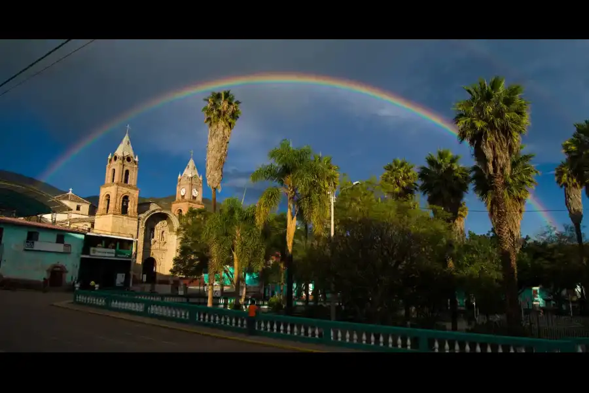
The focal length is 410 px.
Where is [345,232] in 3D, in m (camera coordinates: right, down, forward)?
(2.46, 1.73, 20.02)

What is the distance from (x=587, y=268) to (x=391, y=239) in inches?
787

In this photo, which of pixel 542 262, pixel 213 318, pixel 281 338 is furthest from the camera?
pixel 542 262

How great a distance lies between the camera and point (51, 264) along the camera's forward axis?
44.4 metres

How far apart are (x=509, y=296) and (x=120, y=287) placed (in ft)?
158

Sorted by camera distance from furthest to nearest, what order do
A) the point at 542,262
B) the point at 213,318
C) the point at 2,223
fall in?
the point at 2,223 > the point at 542,262 > the point at 213,318

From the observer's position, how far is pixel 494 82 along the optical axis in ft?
73.7

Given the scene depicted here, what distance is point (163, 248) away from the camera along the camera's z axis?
70.9 m

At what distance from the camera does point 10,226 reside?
4088cm

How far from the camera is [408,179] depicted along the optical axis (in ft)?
128

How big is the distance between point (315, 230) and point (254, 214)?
3.88 metres

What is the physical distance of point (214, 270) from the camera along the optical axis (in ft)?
87.4

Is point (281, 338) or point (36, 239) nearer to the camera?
point (281, 338)

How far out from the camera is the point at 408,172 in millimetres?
39062

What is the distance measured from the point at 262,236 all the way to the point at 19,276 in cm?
2968

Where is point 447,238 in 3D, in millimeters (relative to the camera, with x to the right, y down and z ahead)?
(9289, 2555, 24969)

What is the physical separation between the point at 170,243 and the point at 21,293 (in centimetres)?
3697

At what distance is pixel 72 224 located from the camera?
7300 centimetres

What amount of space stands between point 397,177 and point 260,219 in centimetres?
2023

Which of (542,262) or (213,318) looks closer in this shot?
(213,318)

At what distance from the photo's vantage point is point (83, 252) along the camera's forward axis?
162 feet

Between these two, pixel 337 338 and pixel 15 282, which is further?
pixel 15 282

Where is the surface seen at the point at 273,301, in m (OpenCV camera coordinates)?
(-1.47, 7.49, 29.41)
